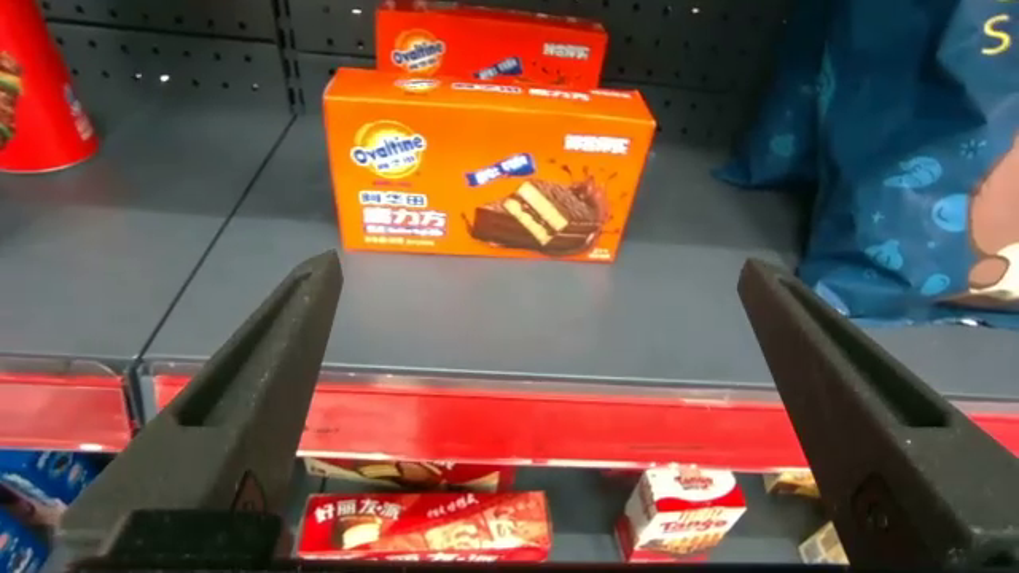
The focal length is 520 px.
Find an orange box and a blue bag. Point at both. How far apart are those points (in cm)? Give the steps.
Orange box: at (486, 169), depth ≈ 29.3 cm
Blue bag: at (911, 261), depth ≈ 29.4 cm
Gap in the image plane ≈ 24.6 cm
Depth gap = 29.4 − 29.3 = 0.1 cm
Total distance = √(gap in the image plane² + depth gap²) = √(24.6² + 0.1²) = 24.6 cm
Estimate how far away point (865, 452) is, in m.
0.082
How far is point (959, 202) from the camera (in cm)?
28.2
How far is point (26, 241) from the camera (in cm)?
30.7
